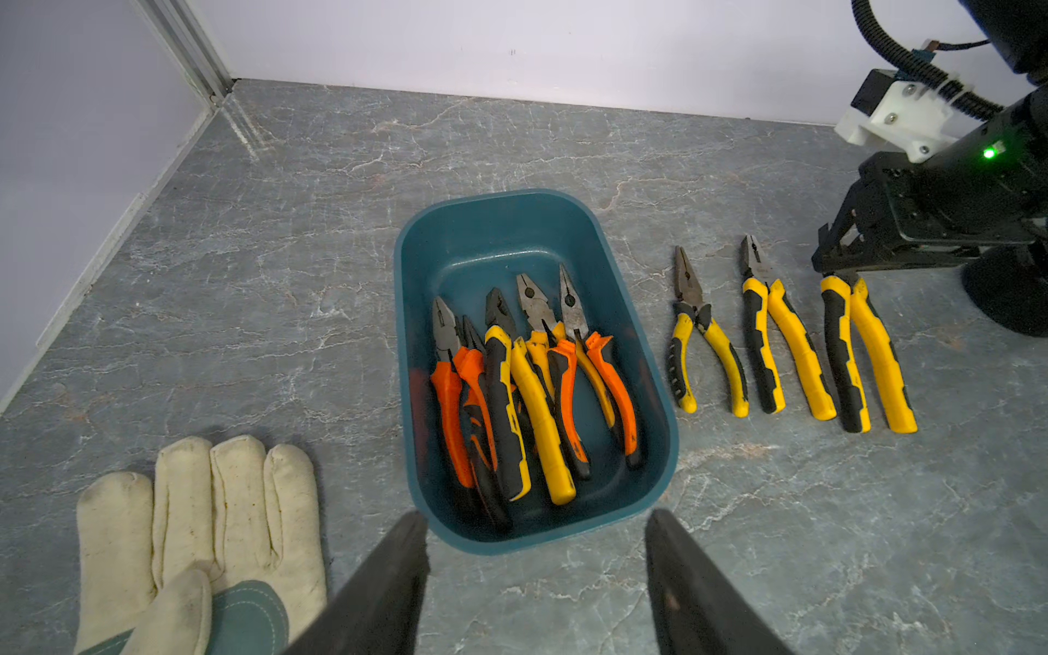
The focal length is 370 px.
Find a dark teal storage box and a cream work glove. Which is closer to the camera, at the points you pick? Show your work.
Dark teal storage box: pixel (471, 242), depth ≈ 33.9 cm
Cream work glove: pixel (220, 535), depth ≈ 23.7 cm
Compare the depths: 23.7 < 33.9
Closer: cream work glove
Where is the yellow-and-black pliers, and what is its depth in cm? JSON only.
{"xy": [846, 294], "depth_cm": 31.3}
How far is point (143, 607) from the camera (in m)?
0.216
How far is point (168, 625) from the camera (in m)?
0.205
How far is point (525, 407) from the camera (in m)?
0.278
